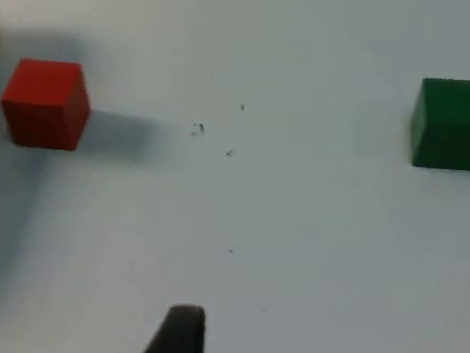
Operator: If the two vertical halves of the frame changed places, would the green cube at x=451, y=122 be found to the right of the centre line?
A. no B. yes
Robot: A
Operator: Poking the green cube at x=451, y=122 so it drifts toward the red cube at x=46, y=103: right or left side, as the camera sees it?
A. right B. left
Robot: A
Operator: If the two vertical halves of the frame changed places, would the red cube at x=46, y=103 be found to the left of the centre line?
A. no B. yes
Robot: A
